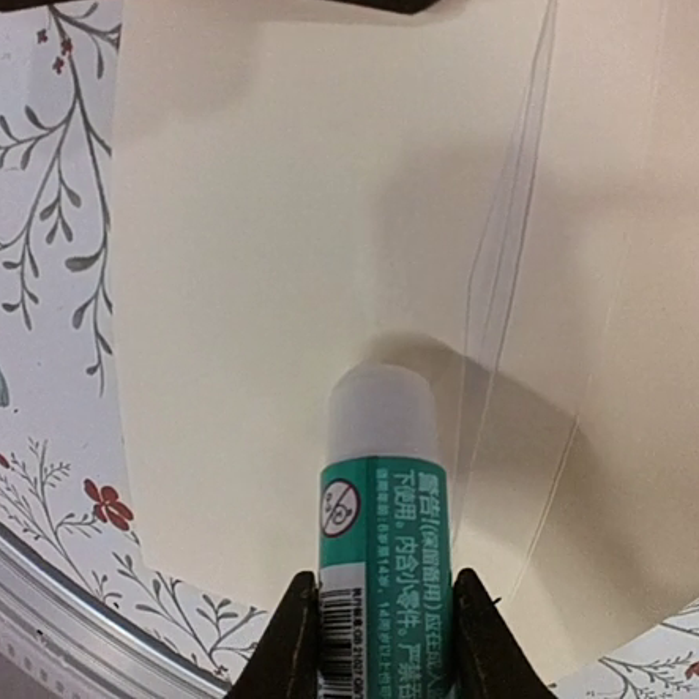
<question>If this photo were flipped upside down, would the cream envelope appear above the small white cap near (x=382, y=407)?</question>
<answer>No.</answer>
<question>Scanning this photo from bottom to top, which of the small white cap near (x=382, y=407) or the cream envelope do you reach last?</question>
<answer>The cream envelope.</answer>
